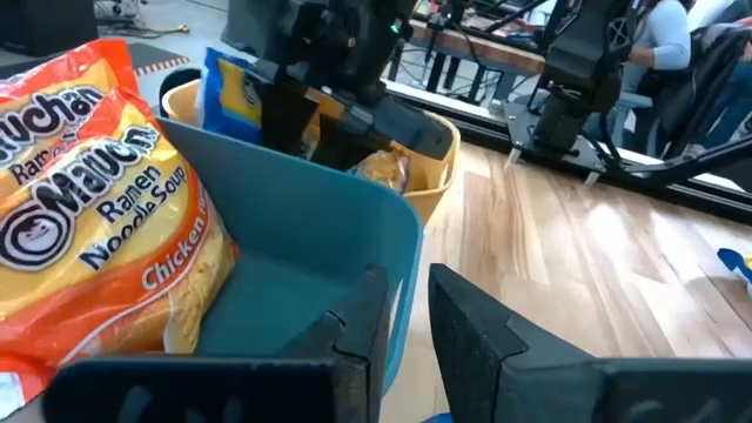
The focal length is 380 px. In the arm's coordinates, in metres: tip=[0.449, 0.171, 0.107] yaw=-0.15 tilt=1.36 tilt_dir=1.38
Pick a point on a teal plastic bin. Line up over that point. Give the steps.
Teal plastic bin: at (308, 246)
Going straight down, the gripper lands: below the picture
Offset right in the picture: about -0.040 m
Offset up in the picture: about 0.109 m
Picture right, in the arm's axes = (cos(yaw), sin(yaw)) = (cos(-0.15), sin(-0.15)) = (0.989, -0.149)
Picture up, in the arm's axes = (-sin(yaw), cos(yaw)) = (0.149, 0.989)
Move = offset right * picture right + offset up * picture up = -0.040 * (0.989, -0.149) + 0.109 * (0.149, 0.989) = (-0.023, 0.114) m
Goal = tip + move = (0.449, 0.171) + (-0.023, 0.114) = (0.426, 0.285) m
Distance to move = sqrt((-0.023)^2 + 0.114^2) = 0.116 m
Lined up before moving (within 0.02 m)? 0.116 >= 0.02, so no
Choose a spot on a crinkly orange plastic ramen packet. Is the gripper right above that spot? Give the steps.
Crinkly orange plastic ramen packet: at (101, 201)
Going straight down, the gripper lands: below the picture
Offset right in the picture: about -0.115 m
Offset up in the picture: about 0.043 m
Picture right, in the arm's axes = (cos(yaw), sin(yaw)) = (cos(-0.15), sin(-0.15)) = (0.989, -0.149)
Picture up, in the arm's axes = (-sin(yaw), cos(yaw)) = (0.149, 0.989)
Move = offset right * picture right + offset up * picture up = -0.115 * (0.989, -0.149) + 0.043 * (0.149, 0.989) = (-0.107, 0.060) m
Goal = tip + move = (0.449, 0.171) + (-0.107, 0.060) = (0.342, 0.231) m
Distance to move = sqrt((-0.107)^2 + 0.060^2) = 0.123 m
Lined up (within 0.02 m)? 0.123 >= 0.02, so no
